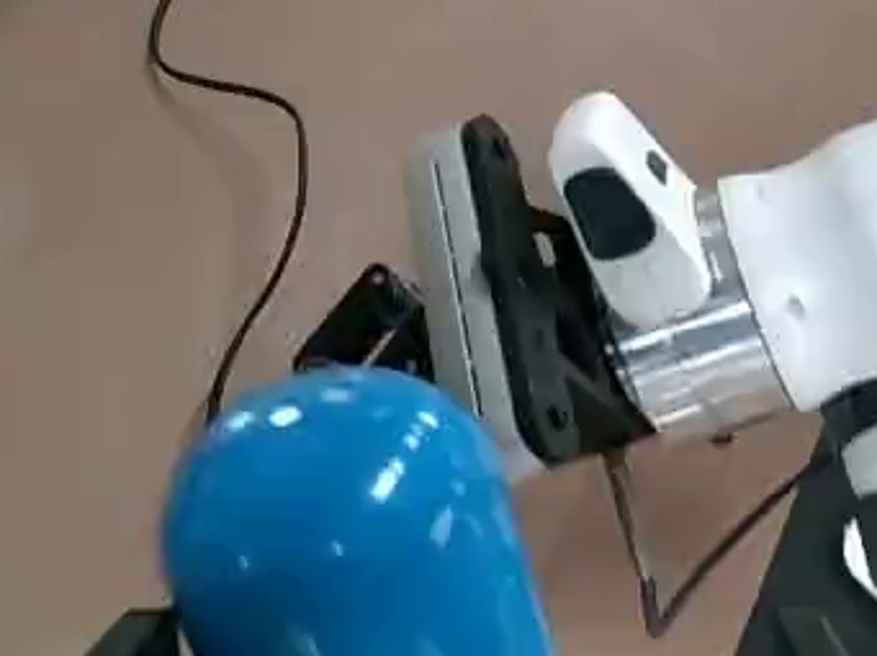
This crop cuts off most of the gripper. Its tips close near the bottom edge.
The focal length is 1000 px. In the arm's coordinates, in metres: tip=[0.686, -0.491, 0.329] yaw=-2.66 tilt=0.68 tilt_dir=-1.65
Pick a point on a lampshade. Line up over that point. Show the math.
Lampshade: pixel (363, 598)
Where the gripper would land: (484, 625)
Error right in the image ≈ -0.026 m
Error up in the image ≈ -0.001 m
Image right, in the arm's axes = (cos(yaw), sin(yaw)) = (cos(-2.66), sin(-2.66)) = (-0.886, -0.463)
Image up, in the arm's axes = (-sin(yaw), cos(yaw)) = (0.463, -0.886)
Move = error right * image right + error up * image up = -0.026 * (-0.886, -0.463) + (-0.001) * (0.463, -0.886) = (0.023, 0.013) m
Goal = tip + move = (0.686, -0.491) + (0.023, 0.013) = (0.709, -0.478) m
Length of the move = sqrt(0.023^2 + 0.013^2) = 0.026 m
Already lined up (within 0.02 m)? 0.026 >= 0.02, so no
